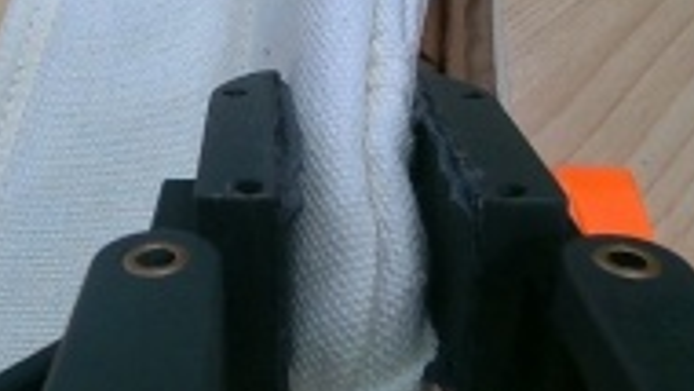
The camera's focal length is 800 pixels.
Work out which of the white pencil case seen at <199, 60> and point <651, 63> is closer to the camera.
the white pencil case seen at <199, 60>

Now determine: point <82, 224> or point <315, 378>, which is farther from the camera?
point <82, 224>

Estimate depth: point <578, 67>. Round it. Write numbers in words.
twenty-two centimetres

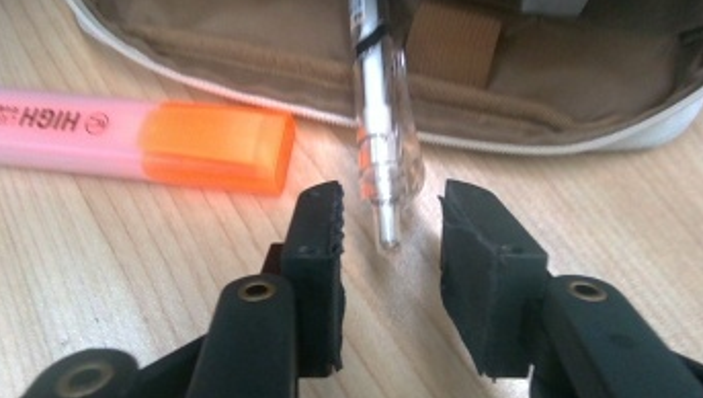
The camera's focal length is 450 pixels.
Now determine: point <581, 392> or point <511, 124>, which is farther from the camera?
point <511, 124>

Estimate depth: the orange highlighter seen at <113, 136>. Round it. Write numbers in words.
thirteen centimetres

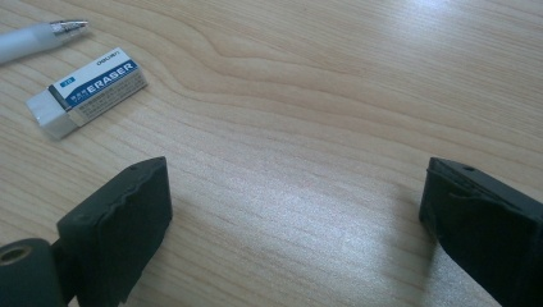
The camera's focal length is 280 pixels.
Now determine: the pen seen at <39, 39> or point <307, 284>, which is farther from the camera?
the pen seen at <39, 39>

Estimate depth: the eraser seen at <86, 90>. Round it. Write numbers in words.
eleven centimetres

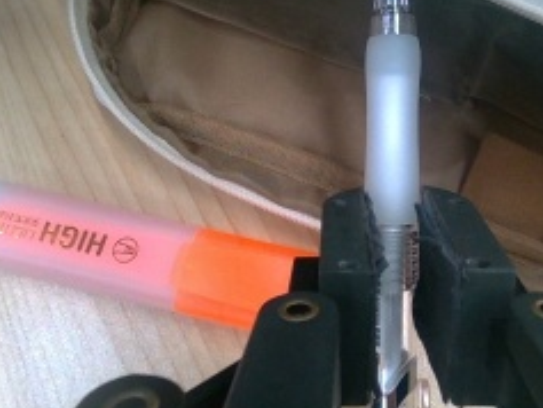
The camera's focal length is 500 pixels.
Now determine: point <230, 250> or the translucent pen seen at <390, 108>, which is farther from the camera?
point <230, 250>

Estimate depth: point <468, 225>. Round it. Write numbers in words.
eight centimetres

